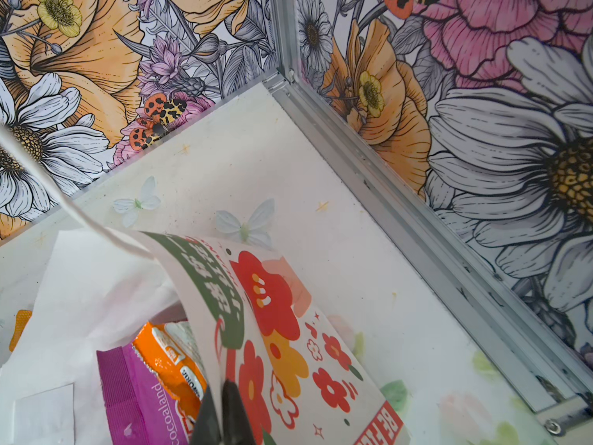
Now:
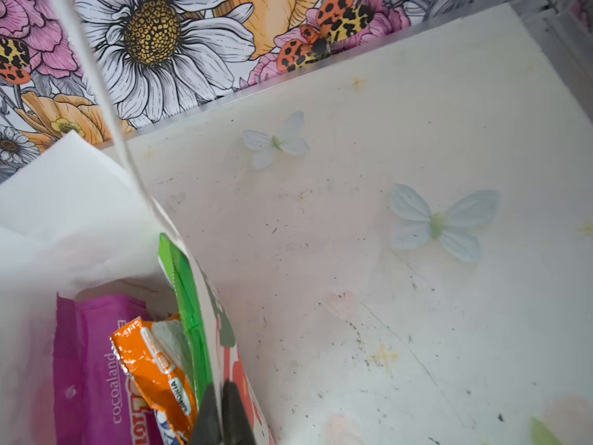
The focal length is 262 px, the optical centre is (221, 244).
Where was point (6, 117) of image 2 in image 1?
out of view
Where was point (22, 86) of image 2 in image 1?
out of view
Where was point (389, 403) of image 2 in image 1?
hidden
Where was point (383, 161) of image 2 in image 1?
[209, 198]
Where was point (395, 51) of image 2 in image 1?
[207, 122]
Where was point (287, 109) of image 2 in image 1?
[143, 177]
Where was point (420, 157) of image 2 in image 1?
[230, 188]
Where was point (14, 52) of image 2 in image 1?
out of view
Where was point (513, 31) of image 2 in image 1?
[268, 98]
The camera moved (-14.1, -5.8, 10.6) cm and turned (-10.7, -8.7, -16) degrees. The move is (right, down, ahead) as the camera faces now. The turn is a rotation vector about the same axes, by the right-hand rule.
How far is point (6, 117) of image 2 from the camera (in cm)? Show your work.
Match in image 1: out of view, so can't triangulate
Depth ~ 54.5 cm
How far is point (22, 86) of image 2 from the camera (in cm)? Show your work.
Match in image 1: out of view, so can't triangulate
Depth ~ 48.7 cm
